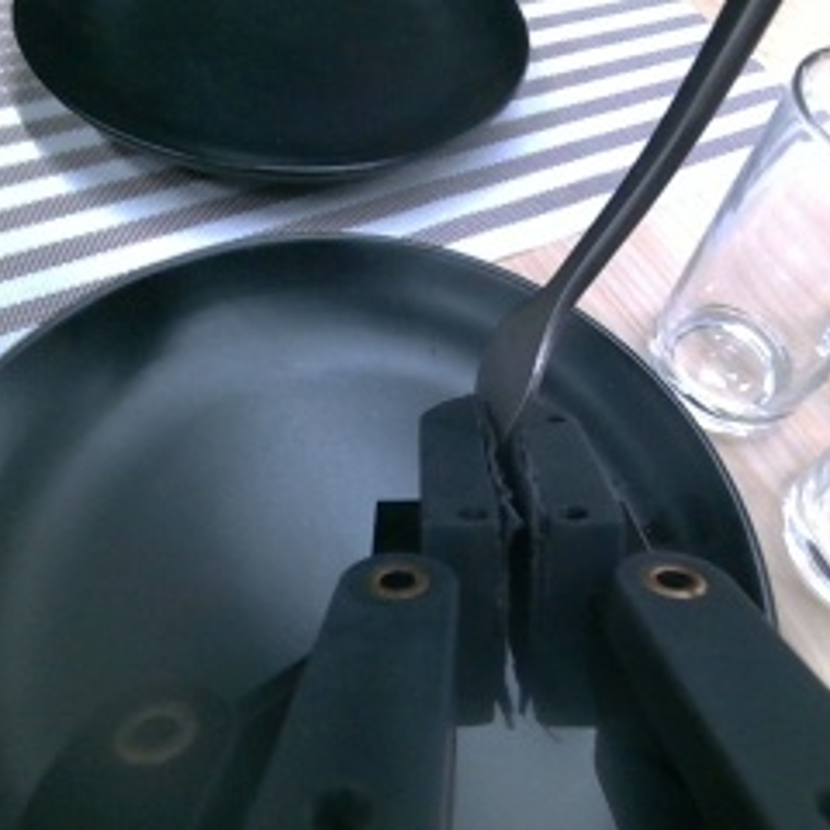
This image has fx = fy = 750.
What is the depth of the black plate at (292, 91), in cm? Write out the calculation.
Real size ≈ 17.6 cm
Edges: (53, 89), (513, 89)
Apparent size = 513 − 53 = 460 px
Distance from the camera = focal length × real size / apparent size = 750 × 17.6 / 460 = 28.7 cm
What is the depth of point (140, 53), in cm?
31.4
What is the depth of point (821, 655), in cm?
22.1
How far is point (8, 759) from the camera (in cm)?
15.7
